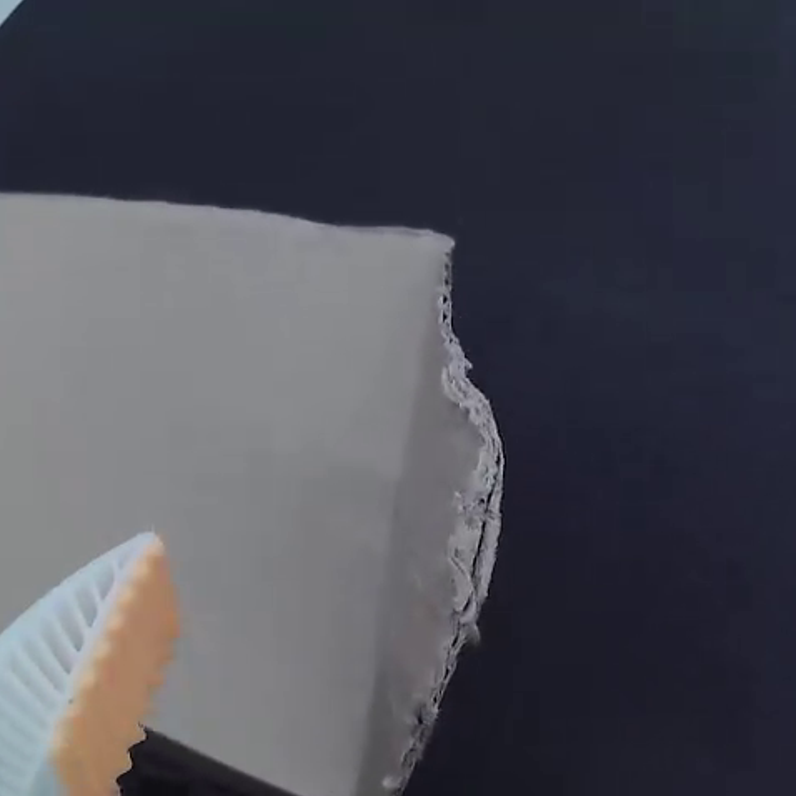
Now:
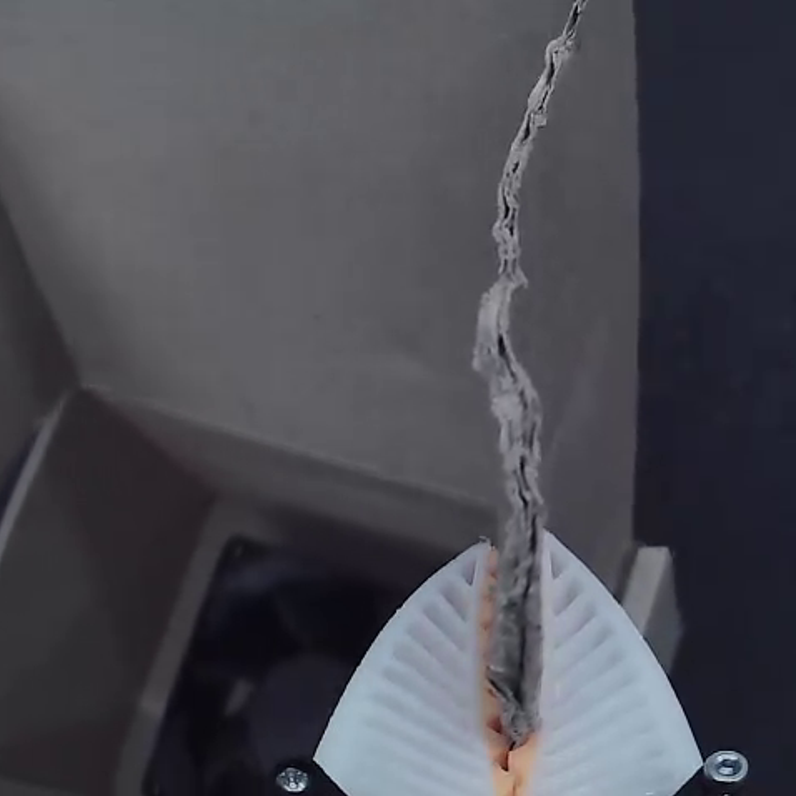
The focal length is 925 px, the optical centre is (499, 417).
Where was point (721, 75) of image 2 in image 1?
[549, 227]
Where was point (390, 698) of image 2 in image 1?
moved
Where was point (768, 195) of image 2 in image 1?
[581, 372]
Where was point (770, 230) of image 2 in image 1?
[579, 414]
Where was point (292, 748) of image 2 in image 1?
out of view
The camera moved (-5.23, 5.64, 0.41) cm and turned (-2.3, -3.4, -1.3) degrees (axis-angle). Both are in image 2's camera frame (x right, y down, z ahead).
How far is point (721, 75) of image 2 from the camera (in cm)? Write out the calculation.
In image 1: (549, 227)
Lens distortion: too large to triangulate
Estimated depth ~ 36.6 cm
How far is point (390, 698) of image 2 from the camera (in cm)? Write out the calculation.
In image 1: it moved, so can't triangulate
Estimated depth ~ 11.6 cm
